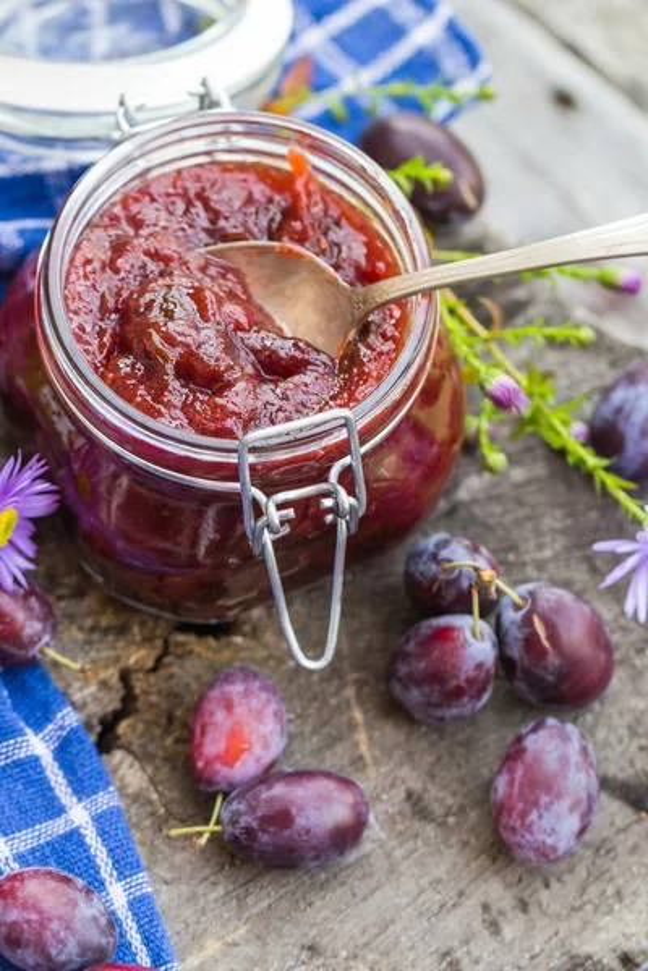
From the viewpoint of this photo, the jar rim at (133, 416) is 431 mm away.
From the viewpoint of this photo, the plum stem at (486, 578) is 466 mm away.
From the viewpoint of this photo, the wire bail clasp at (284, 515) is 437 mm away.
From the viewpoint of this photo, the dark plum with bloom at (545, 792) is 470 mm away.
From the viewpoint of this photo, the point at (399, 70) is 612 mm away.
From the viewpoint of this photo, the point at (219, 745) is 476 mm away.
The distance of the dark plum with bloom at (545, 792) from the jar rim at (133, 416) is about 141 mm.
As the crow flies, the plum stem at (486, 578) to the wire bail clasp at (284, 515) is 59 mm.
